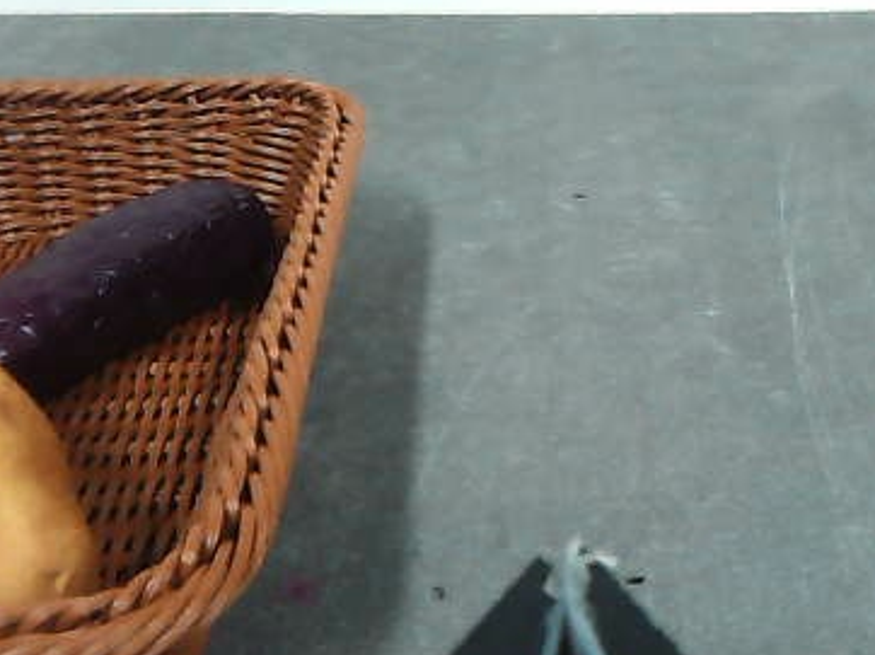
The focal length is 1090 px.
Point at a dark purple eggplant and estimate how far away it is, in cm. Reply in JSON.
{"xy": [189, 247], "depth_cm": 35.2}
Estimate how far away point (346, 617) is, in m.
0.28
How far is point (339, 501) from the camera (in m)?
0.32
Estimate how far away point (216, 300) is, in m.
0.37
